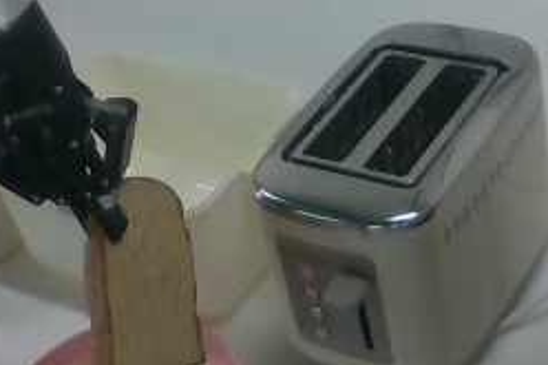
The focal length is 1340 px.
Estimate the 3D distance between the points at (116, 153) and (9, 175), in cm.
8.5
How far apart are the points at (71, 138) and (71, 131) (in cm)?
0.6
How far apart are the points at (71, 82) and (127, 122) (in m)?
0.044
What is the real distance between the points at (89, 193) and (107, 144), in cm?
4.6
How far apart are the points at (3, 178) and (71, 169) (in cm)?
5.8
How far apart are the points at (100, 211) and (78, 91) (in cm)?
9.0
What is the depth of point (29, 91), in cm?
83.8
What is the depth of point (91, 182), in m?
0.889
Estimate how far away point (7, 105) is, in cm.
83.8
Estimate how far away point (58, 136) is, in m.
0.865
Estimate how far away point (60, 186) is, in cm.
90.0
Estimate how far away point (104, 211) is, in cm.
90.9
